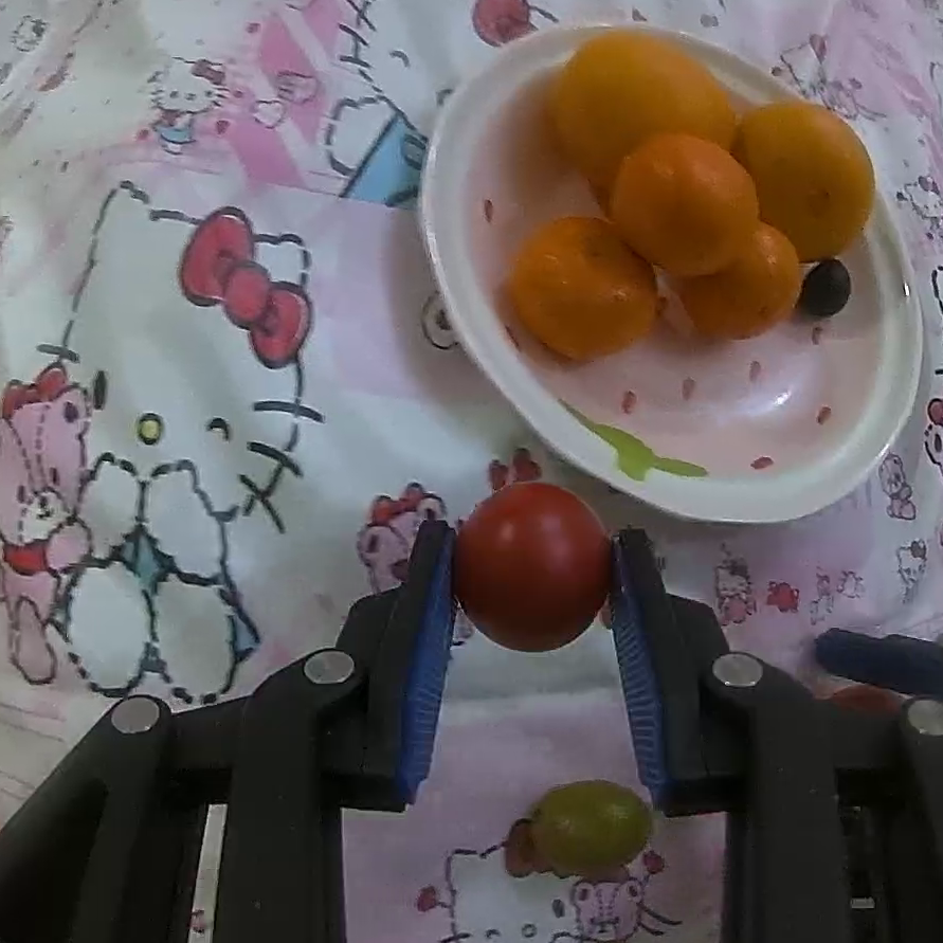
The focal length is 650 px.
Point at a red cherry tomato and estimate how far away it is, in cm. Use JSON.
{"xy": [535, 563], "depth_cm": 10.9}
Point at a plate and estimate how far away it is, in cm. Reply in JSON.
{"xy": [764, 430], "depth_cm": 22.1}
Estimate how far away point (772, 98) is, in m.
0.25
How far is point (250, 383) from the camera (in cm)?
15.9
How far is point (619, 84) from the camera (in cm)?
19.3
